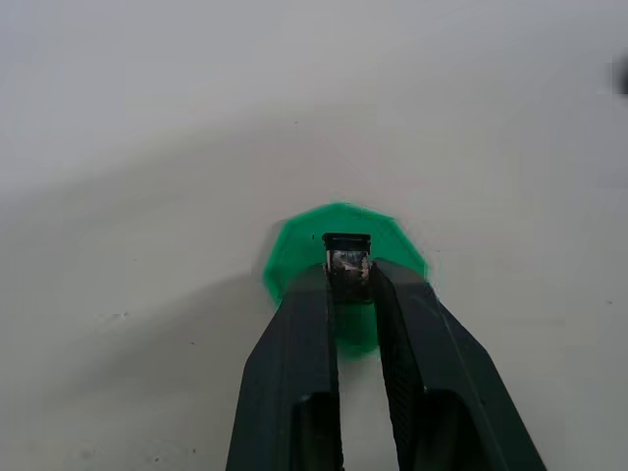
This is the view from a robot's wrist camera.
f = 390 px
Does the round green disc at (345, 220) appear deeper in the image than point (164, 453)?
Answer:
Yes.
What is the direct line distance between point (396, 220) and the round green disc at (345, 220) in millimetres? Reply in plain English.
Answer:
The Euclidean distance from point (396, 220) to the round green disc at (345, 220) measures 18 mm.
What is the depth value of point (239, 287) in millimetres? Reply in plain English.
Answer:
The range from the camera to point (239, 287) is 116 mm.
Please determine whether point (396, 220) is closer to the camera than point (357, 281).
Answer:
No.
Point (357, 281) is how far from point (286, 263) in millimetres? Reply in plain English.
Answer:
Taking depth into account, point (286, 263) and point (357, 281) are 25 mm apart.
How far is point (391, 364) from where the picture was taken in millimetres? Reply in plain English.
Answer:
The range from the camera to point (391, 364) is 76 mm.
